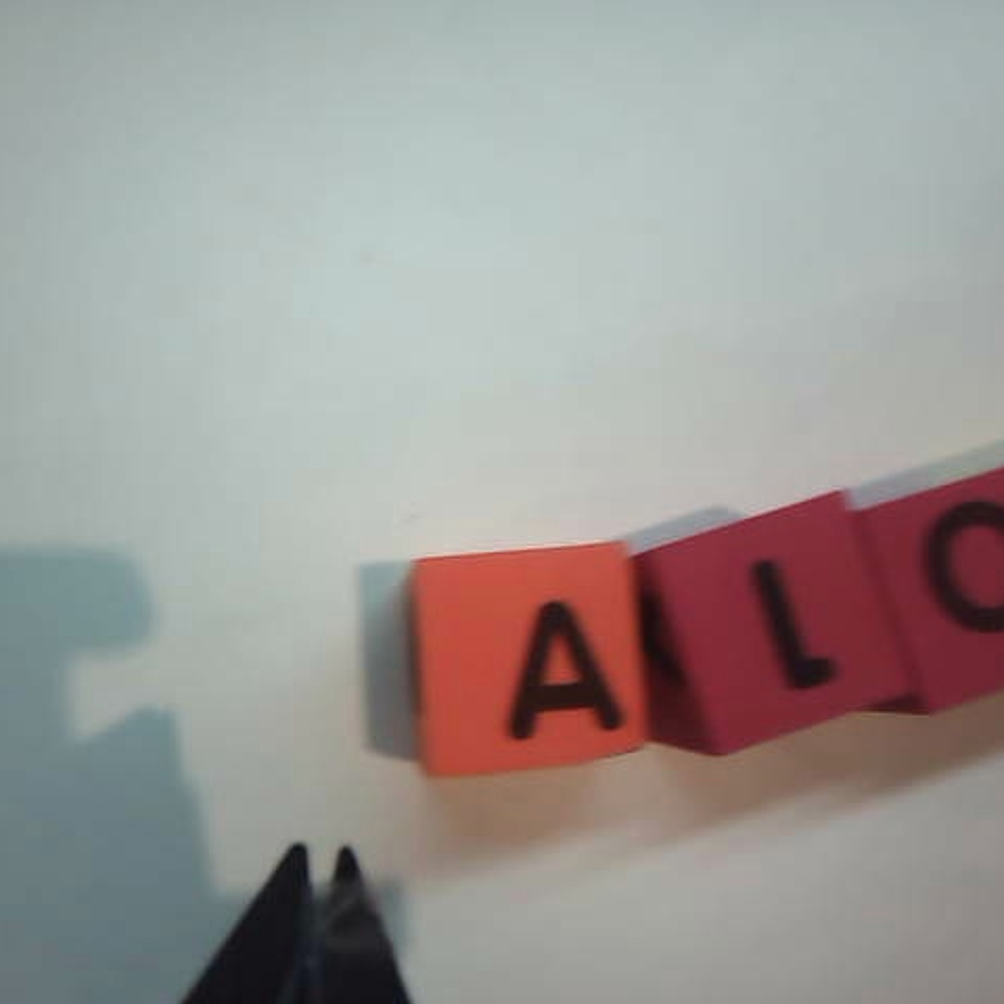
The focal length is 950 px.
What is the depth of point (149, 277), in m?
0.291
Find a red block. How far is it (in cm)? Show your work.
Location: (766, 628)
Opposite edges: (721, 527), (788, 731)
Size in the image = sqrt((788 - 721)^2 + (731 - 527)^2) = 215 px
True size: about 5.1 cm
Depth = focal length * true size / size in the image = 950 * 5.1 / 215 = 22.5 cm
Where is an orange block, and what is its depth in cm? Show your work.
Location: (530, 680)
Opposite edges: (416, 668), (637, 650)
Size in the image = sqrt((637 - 416)^2 + (668 - 650)^2) = 222 px
True size: about 5.3 cm
Depth = focal length * true size / size in the image = 950 * 5.3 / 222 = 22.7 cm
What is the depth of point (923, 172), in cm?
30.8
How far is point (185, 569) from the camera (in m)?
0.276
